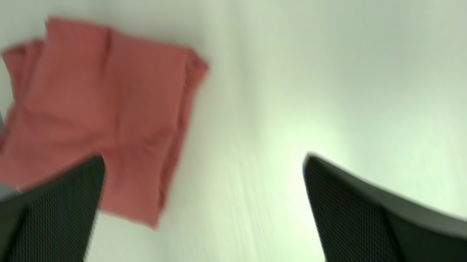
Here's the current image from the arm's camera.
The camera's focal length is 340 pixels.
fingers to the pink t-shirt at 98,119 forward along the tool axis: 13.9 centimetres.
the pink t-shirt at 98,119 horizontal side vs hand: Left.
